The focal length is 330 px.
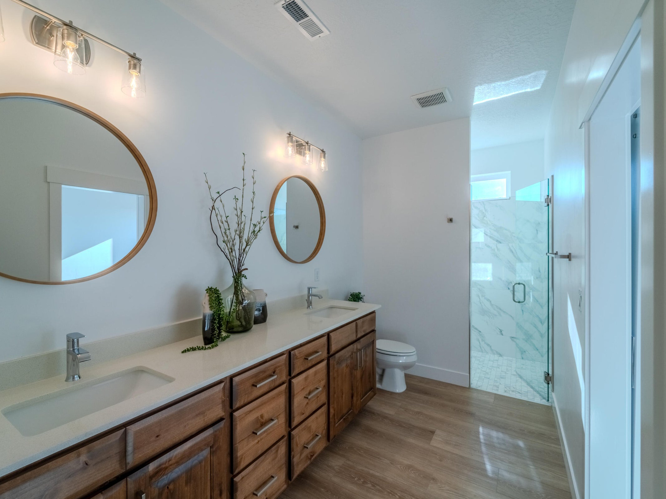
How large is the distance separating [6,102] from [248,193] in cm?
121

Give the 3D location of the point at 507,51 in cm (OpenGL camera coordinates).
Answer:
(110, 125, -214)

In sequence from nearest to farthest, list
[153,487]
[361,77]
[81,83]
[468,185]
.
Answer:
[153,487] → [81,83] → [361,77] → [468,185]

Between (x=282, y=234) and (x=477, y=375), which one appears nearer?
(x=282, y=234)

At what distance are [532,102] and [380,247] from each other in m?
1.84

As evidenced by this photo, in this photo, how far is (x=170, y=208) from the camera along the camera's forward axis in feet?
5.64

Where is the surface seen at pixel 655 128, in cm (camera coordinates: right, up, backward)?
(75, 28, -81)

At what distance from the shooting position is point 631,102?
134 centimetres

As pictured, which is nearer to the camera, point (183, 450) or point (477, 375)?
point (183, 450)

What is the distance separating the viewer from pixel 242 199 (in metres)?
2.14

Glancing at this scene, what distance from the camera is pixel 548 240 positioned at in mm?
2886

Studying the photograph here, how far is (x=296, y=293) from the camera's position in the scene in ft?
8.69

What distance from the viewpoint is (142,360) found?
1.45 m

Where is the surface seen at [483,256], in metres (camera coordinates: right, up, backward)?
(1.51, -0.07, -3.42)

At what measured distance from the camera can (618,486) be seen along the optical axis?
1370mm

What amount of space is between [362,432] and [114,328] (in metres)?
1.79

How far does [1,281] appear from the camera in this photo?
46.0 inches

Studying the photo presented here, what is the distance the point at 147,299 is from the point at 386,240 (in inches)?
98.2

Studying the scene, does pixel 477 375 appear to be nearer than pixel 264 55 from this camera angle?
No

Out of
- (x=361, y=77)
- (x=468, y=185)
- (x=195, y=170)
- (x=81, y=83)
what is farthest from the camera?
(x=468, y=185)

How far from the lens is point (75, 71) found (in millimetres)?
1328

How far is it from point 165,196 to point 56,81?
0.62 meters

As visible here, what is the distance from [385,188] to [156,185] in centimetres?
243
